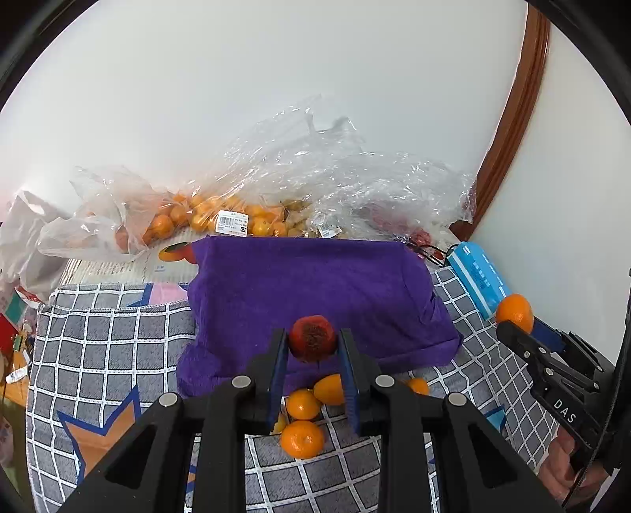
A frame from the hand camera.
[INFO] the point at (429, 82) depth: 33.3 cm
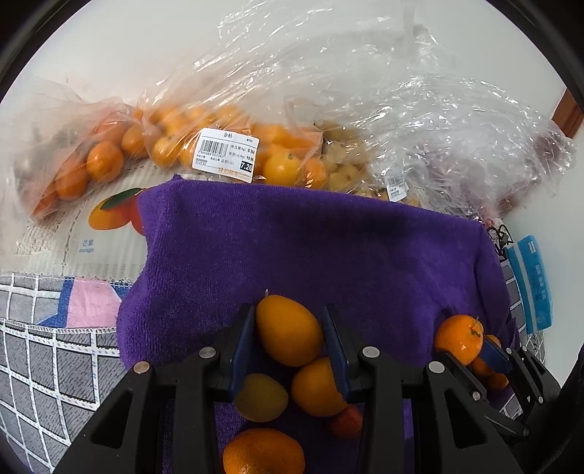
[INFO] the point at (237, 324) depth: 9.7 cm
